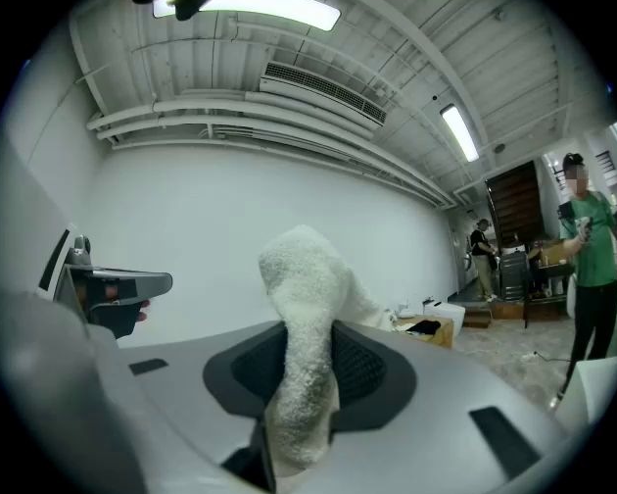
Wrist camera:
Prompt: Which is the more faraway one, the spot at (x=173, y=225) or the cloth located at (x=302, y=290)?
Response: The spot at (x=173, y=225)

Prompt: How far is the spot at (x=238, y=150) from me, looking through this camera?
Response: 1.328 metres

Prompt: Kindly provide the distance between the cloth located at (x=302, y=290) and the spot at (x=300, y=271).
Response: 0.014 metres

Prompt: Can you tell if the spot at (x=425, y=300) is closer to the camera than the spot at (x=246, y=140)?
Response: Nope

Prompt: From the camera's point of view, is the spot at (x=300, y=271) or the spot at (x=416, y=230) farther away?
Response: The spot at (x=416, y=230)

